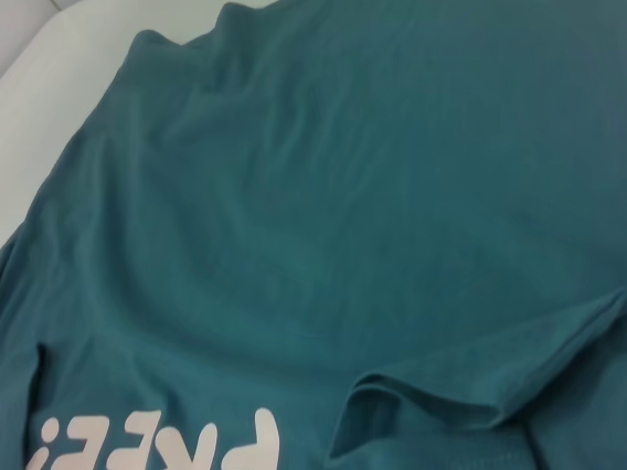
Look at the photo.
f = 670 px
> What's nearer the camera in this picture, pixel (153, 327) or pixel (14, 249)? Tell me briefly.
Between pixel (153, 327) and pixel (14, 249), the one closer to the camera is pixel (153, 327).
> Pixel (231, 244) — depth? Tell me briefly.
The camera sees pixel (231, 244) at a depth of 41.4 cm.
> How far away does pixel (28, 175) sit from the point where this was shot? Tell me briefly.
From where the picture was taken, pixel (28, 175) is about 67.3 cm away.
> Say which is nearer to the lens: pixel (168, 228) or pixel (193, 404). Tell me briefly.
Out of pixel (168, 228) and pixel (193, 404), closest to the camera is pixel (193, 404).
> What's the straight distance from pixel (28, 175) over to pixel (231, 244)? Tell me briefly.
The vector from pixel (28, 175) to pixel (231, 244) has a length of 35.4 cm.
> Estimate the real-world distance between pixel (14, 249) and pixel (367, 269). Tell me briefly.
As the crow flies, pixel (14, 249) to pixel (367, 269) is 33.4 cm.
